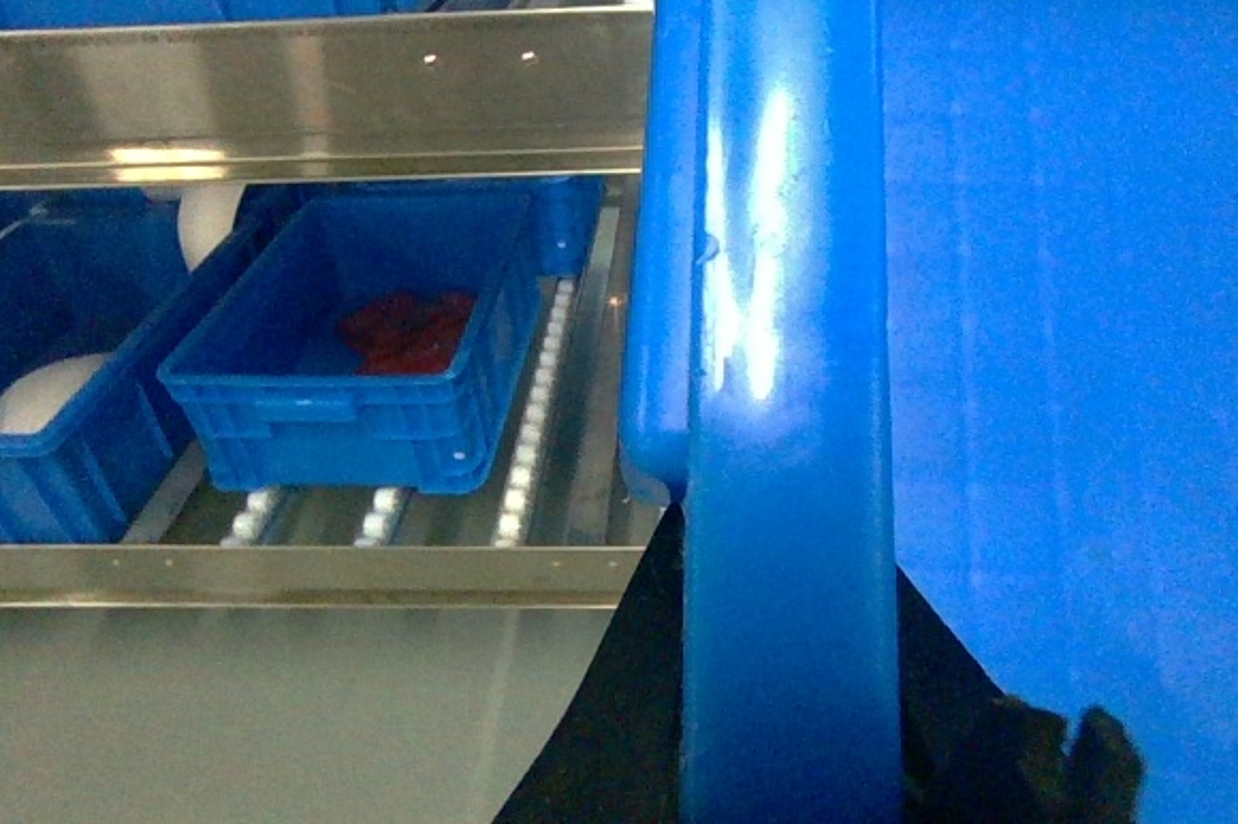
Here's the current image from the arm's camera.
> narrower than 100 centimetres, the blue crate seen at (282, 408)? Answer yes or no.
yes
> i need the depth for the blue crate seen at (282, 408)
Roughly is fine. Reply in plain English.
Somewhere near 92 centimetres.
